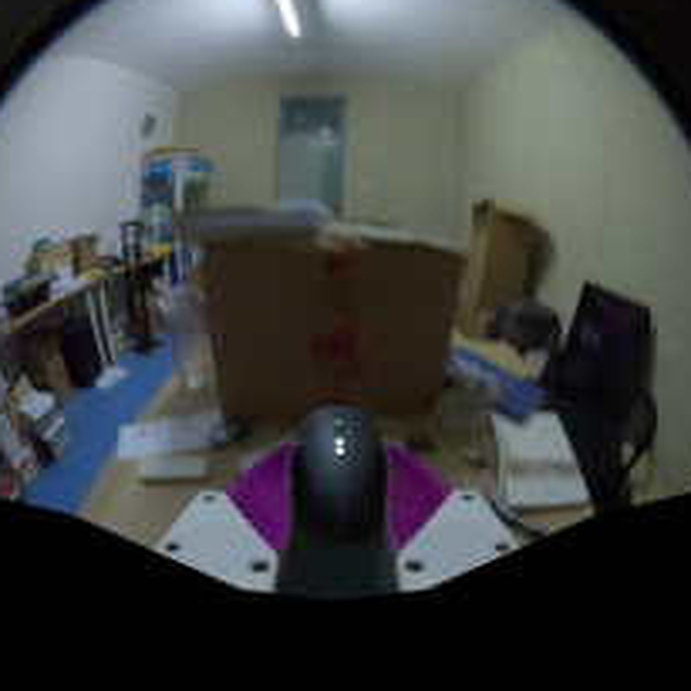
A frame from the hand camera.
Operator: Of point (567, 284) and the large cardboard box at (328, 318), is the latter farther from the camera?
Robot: no
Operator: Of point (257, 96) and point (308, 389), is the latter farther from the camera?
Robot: no
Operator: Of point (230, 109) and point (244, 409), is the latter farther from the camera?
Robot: no
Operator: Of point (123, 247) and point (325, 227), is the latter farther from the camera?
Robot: no
